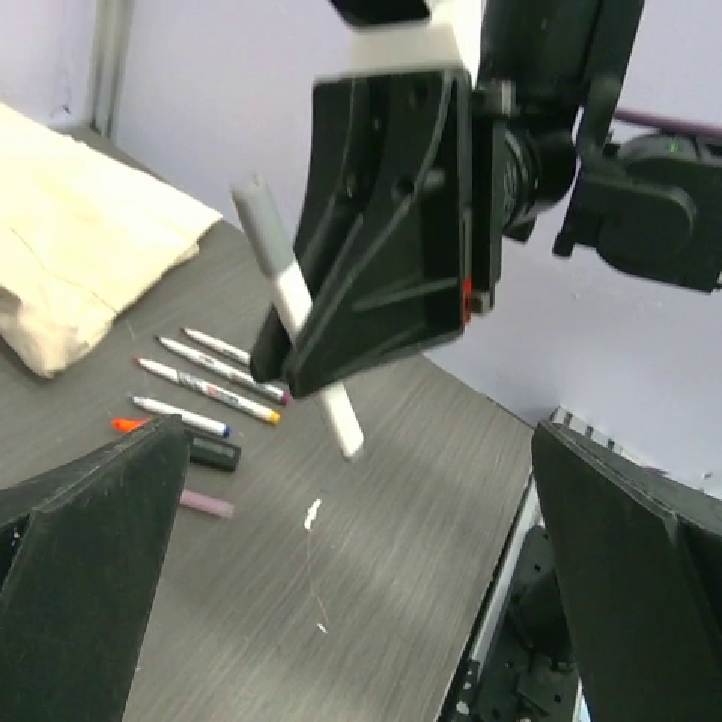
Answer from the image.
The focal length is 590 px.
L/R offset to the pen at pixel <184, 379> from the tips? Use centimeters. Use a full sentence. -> The lateral move that lines the hand up with the pen at pixel <184, 379> is 15.7 centimeters to the left.
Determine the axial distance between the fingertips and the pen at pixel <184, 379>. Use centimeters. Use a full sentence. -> The pen at pixel <184, 379> lies ahead of the gripper tips, along the gripper axis, by 23.1 centimeters.
